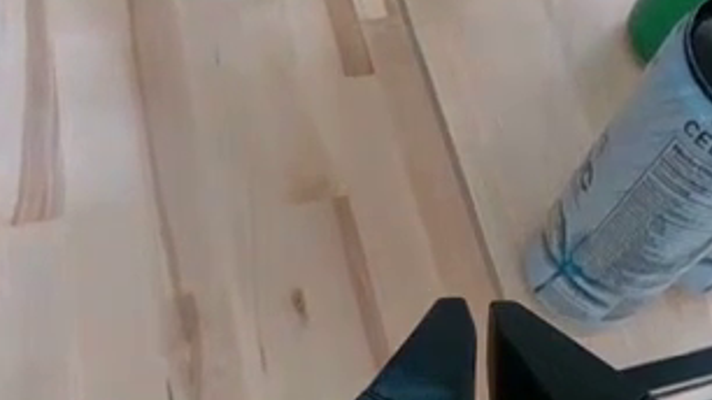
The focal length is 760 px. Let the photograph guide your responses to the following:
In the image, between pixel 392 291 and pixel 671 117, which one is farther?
pixel 392 291

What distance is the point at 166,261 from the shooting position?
48.0 cm

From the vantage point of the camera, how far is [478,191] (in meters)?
0.36

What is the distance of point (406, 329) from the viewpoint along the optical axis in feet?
1.55

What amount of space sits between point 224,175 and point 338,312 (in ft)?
0.40

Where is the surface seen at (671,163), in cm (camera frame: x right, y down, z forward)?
(9.6, -1.1, 22.3)

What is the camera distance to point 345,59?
0.57 metres

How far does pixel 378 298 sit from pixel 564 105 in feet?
0.57

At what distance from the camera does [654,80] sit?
0.726 ft

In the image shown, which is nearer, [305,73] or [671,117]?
[671,117]

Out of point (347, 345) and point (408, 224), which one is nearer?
point (347, 345)

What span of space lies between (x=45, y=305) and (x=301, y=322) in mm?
150

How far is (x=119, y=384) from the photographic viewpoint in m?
0.44

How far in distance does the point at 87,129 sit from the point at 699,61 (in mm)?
417

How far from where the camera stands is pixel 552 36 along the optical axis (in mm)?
407

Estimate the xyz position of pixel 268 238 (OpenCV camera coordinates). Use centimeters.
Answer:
(-5.5, 2.5, 49.4)

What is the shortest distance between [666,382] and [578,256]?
0.201 feet

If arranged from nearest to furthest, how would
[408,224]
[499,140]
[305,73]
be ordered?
[499,140]
[408,224]
[305,73]

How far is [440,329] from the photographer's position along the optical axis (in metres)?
0.09

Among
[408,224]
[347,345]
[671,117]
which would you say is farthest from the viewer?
[408,224]

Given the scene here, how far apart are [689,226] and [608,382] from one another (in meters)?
0.19

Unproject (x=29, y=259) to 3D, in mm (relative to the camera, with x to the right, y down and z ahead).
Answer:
(-196, 36, 473)

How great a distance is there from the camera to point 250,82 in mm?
550
